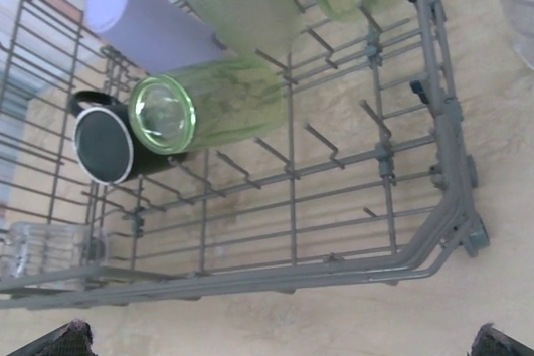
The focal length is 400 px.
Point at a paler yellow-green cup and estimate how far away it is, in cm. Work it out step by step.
Location: (216, 104)
Edges: (199, 66), (215, 144)
Size in the image = √((215 - 199)² + (144 - 66)²) = 80 px
Real size ≈ 6.6 cm
Depth = focal length · real size / size in the image = 400 · 6.6 / 80 = 33.0 cm
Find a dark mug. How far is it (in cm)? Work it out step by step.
Location: (112, 155)
Edges: (67, 106), (148, 174)
Size in the image = √((148 - 67)² + (174 - 106)²) = 106 px
Real size ≈ 11.2 cm
Depth = focal length · real size / size in the image = 400 · 11.2 / 106 = 42.3 cm
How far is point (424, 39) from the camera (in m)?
0.194
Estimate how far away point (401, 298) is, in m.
0.323
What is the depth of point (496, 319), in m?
0.283
